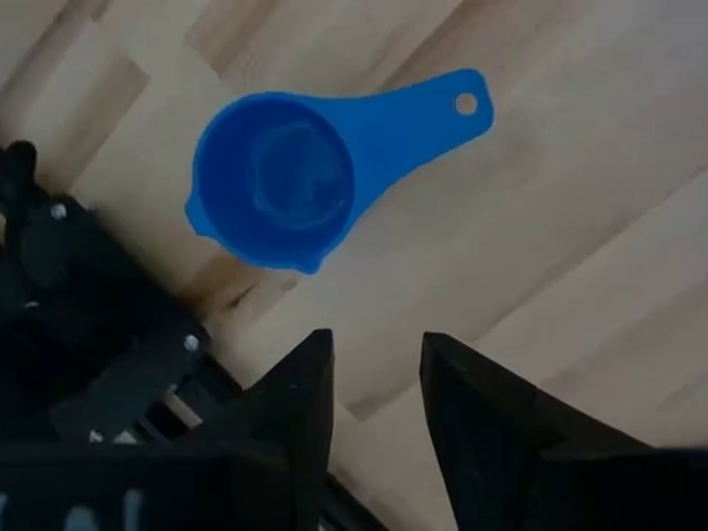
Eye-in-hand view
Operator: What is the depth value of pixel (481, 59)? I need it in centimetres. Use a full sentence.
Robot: The distance from the camera to pixel (481, 59) is 23.4cm.
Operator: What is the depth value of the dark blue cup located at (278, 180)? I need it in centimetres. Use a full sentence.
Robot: The distance from the camera to the dark blue cup located at (278, 180) is 26.1cm.
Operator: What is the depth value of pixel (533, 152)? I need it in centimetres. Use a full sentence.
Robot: The distance from the camera to pixel (533, 152) is 24.3cm.
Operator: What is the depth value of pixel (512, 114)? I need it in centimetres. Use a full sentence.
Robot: The distance from the camera to pixel (512, 114) is 23.9cm.
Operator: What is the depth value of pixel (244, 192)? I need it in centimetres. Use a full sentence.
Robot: The distance from the camera to pixel (244, 192) is 25.3cm.
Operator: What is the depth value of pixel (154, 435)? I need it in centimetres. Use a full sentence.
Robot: The distance from the camera to pixel (154, 435) is 30.5cm.
